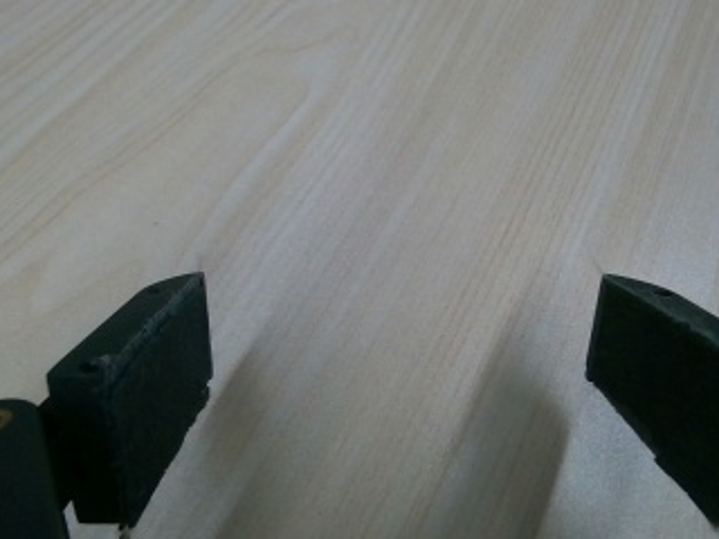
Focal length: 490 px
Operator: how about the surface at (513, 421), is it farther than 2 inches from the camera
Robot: Yes
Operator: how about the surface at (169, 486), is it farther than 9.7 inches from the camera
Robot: No
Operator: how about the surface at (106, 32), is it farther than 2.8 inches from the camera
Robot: Yes
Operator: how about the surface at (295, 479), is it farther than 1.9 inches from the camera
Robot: Yes
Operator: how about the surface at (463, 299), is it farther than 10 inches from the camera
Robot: No
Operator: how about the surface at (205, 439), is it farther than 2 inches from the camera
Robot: Yes
